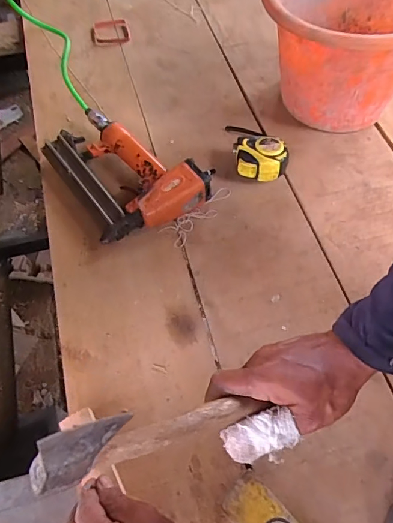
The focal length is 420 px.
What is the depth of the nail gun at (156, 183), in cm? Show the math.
Edge pixels: (89, 109), (164, 224)
Physical size: about 21.7 cm
Size in the image = sqrt((164 - 89)^2 + (224 - 109)^2) = 137 px
Distance from the camera = focal length * physical size / size in the image = 420 * 21.7 / 137 = 66.5 cm
